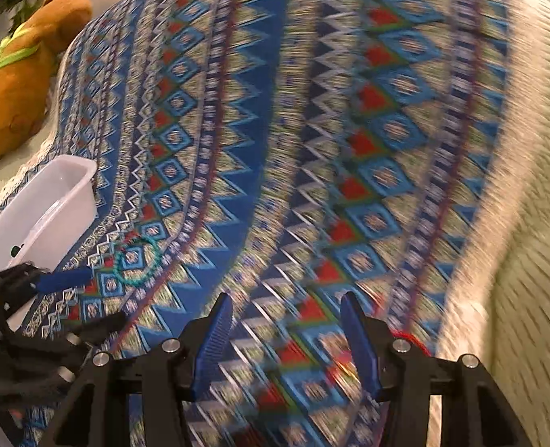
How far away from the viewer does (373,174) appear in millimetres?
175

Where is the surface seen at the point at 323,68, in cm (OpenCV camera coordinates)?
(3.5, -11.8, 15.8)

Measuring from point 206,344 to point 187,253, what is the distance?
0.155 metres

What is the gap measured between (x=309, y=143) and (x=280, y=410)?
19.4 cm

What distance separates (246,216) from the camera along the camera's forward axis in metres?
0.223

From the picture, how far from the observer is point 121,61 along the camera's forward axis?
0.230 metres

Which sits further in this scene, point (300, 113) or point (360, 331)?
point (300, 113)

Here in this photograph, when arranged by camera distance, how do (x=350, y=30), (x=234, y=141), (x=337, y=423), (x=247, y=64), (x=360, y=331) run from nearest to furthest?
(x=360, y=331) < (x=337, y=423) < (x=350, y=30) < (x=247, y=64) < (x=234, y=141)

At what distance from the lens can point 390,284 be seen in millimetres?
178

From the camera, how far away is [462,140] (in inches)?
5.33

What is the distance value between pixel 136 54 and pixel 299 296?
33.2 cm

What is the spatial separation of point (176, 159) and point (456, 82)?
0.263m

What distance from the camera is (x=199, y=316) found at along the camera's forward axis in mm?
177

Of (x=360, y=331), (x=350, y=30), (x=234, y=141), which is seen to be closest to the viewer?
(x=360, y=331)

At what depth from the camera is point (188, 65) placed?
199 millimetres

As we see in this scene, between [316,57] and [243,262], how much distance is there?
0.180m

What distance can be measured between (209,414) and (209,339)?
0.314 feet

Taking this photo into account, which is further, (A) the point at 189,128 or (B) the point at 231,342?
(A) the point at 189,128

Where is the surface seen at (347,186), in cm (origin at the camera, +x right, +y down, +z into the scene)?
(5.6, -2.9, 18.6)

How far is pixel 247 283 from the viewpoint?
19.6cm

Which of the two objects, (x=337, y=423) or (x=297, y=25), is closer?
(x=337, y=423)

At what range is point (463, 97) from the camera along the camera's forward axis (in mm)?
122

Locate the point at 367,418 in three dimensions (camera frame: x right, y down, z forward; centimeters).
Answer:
(5.8, 12.4, 11.4)
